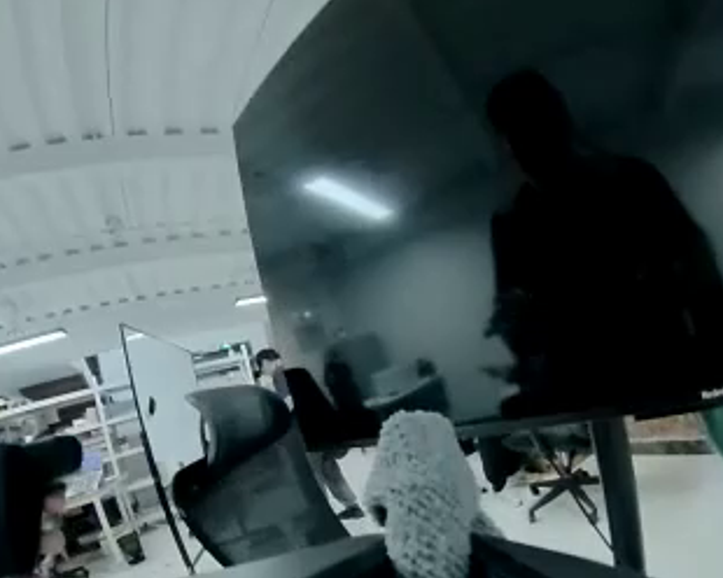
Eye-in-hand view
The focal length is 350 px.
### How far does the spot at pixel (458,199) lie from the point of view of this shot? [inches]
14.5 in

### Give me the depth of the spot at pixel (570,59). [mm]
275 mm

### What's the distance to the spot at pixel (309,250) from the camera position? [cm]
56.9 cm

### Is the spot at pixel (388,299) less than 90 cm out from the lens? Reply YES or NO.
YES

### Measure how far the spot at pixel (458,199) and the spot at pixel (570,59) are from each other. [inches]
7.0 in

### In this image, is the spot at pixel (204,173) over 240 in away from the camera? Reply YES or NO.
NO

